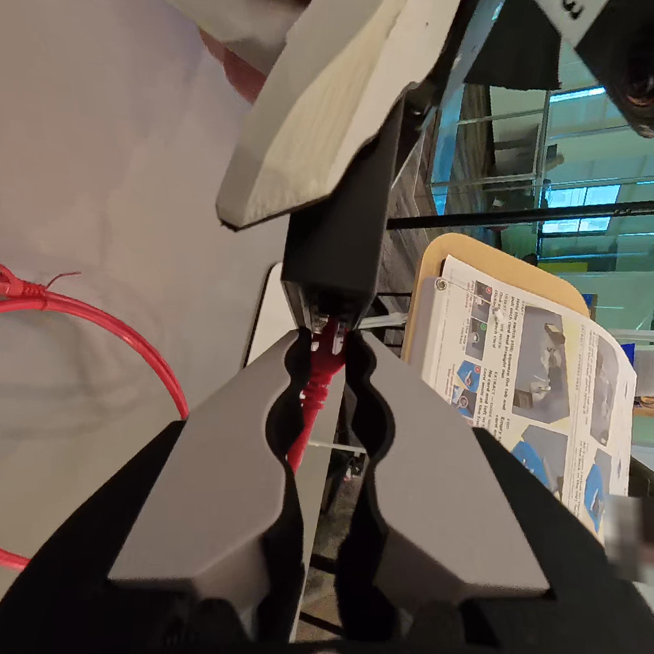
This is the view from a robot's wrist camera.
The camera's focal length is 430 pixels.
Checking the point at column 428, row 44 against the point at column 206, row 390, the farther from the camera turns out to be the point at column 206, row 390.
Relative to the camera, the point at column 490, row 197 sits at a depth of 524.9 cm.
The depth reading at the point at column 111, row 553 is 6.3 cm.
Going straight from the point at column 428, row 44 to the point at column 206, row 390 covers 33.1 cm.
